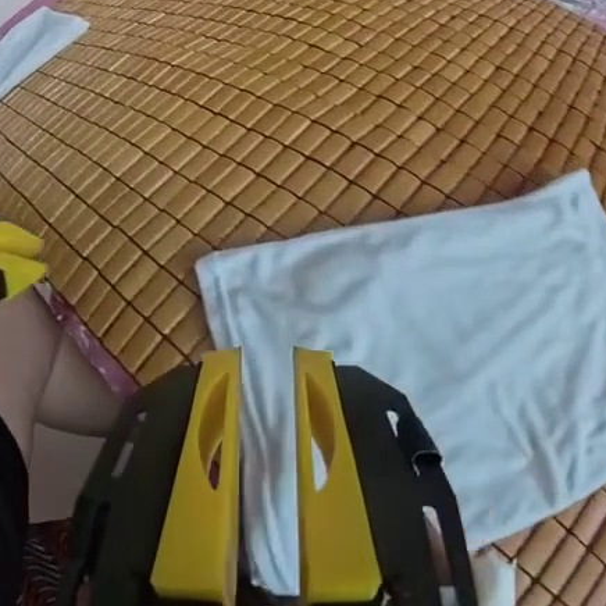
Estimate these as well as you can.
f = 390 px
So which is further, pixel (10, 553) or pixel (384, 39)? -> pixel (384, 39)
What is the true 3D distance from pixel (24, 306) to pixel (86, 214) in centimetres? -> 12.9
Report the depth value at pixel (24, 306). (in centimetres) -> 37.0
How much distance lies between pixel (488, 166) and pixel (316, 335), point to point in centimetres? -> 24.0
